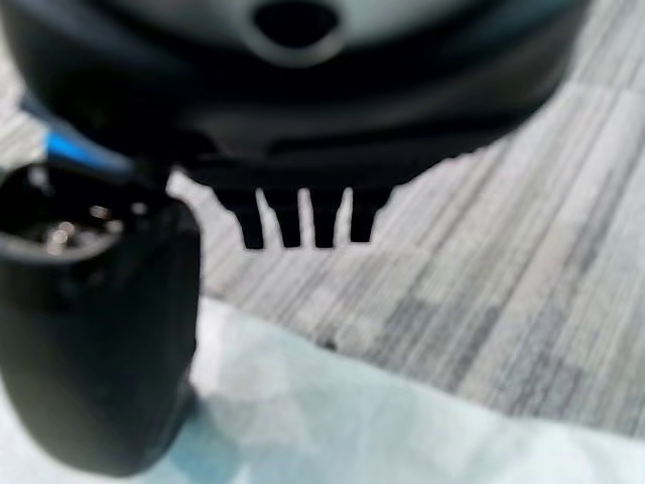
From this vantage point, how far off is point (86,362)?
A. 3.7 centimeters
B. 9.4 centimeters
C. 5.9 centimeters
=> B. 9.4 centimeters
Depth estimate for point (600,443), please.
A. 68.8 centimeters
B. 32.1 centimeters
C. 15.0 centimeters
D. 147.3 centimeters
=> C. 15.0 centimeters
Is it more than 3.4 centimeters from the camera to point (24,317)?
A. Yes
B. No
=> A. Yes
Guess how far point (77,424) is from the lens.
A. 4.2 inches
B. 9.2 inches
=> A. 4.2 inches
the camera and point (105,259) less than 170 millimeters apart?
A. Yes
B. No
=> A. Yes
